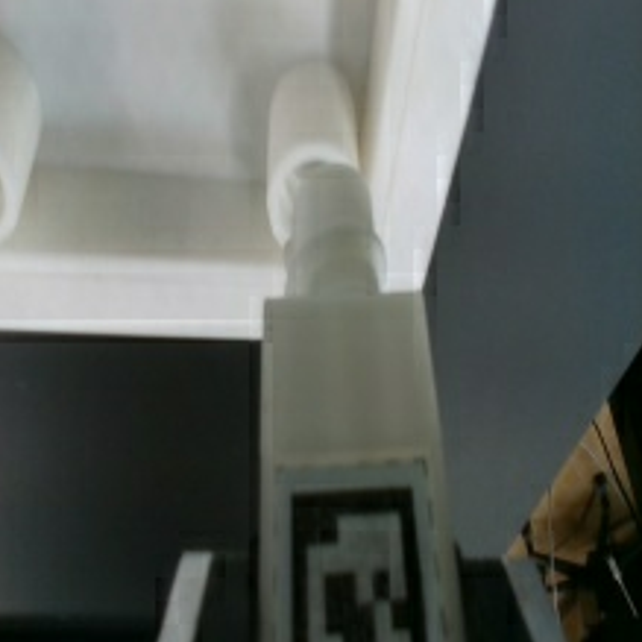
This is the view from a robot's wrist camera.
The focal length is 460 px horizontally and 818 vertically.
<question>how far past point [458, 174] is point [51, 605], depth-wise</question>
<answer>212 millimetres</answer>
<question>the depth at point [206, 174]?</question>
<answer>186 millimetres</answer>
<question>how far is point [458, 174] from point [244, 315] in real life</question>
<answer>97 millimetres</answer>
<question>Judge whether point [127, 54] lies more than 84 millimetres away from the camera. Reply YES or NO.</question>
<answer>YES</answer>
<question>Is point [168, 24] less than 300 millimetres from the camera? Reply YES or NO.</question>
<answer>YES</answer>
<question>point [244, 315] further than 270 millimetres from cam
Reply YES or NO.</question>
<answer>NO</answer>
<question>Please tell me the depth of point [130, 321] as seen from the camera.</question>
<answer>184 millimetres</answer>
